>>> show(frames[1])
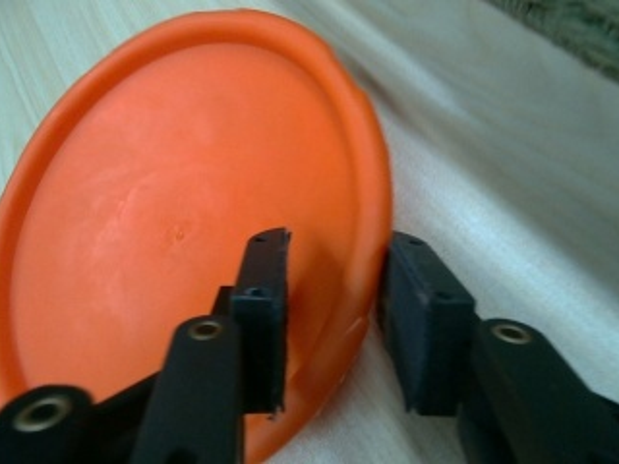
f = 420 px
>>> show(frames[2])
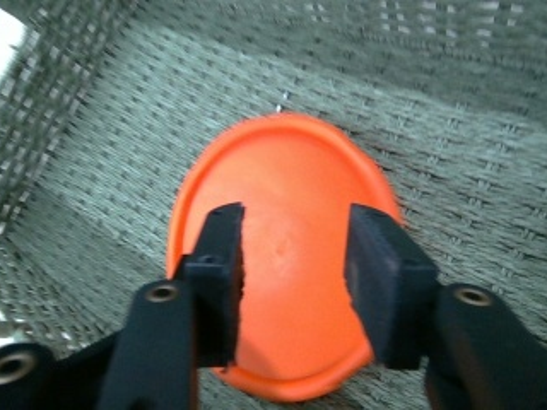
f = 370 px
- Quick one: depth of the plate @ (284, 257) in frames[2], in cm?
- 20.5 cm.
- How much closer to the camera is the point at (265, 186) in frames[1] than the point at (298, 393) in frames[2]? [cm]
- 5.7 cm.
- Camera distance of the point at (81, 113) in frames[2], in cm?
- 32.2 cm.
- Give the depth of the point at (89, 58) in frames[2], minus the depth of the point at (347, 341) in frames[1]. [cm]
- 22.7 cm.
